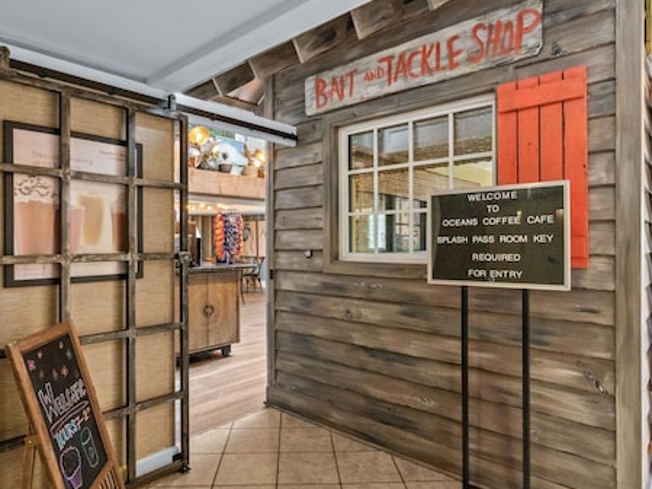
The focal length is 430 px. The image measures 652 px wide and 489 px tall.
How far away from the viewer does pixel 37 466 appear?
2.01 metres

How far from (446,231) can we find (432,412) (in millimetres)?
1189

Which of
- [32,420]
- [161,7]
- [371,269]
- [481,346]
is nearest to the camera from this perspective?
[32,420]

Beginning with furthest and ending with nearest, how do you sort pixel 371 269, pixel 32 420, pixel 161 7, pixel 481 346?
pixel 371 269, pixel 481 346, pixel 161 7, pixel 32 420

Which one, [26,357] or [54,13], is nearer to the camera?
[26,357]

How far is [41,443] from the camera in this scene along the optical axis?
1.53 meters

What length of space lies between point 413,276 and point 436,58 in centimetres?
132

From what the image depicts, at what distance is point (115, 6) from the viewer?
6.55ft

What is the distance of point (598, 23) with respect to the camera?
2.10 metres

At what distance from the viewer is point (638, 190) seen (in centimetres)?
202

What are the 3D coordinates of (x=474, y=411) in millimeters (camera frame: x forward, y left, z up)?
(2529, -836, -949)

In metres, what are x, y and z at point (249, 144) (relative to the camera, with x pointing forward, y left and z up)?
(7.46, 1.36, 1.75)

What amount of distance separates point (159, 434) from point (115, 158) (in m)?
1.63

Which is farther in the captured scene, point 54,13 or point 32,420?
point 54,13

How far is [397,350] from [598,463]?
1.15 metres

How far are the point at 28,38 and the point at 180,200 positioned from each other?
3.93ft

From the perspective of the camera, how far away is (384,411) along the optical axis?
2.92 metres

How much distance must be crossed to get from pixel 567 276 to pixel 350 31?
210 centimetres

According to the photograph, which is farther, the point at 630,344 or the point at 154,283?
the point at 154,283

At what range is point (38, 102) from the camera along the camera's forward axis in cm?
198

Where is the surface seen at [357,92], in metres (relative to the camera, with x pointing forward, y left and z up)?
(2.98, -0.21, 1.05)

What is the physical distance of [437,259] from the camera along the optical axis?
7.43ft

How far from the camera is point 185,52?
2.50 metres
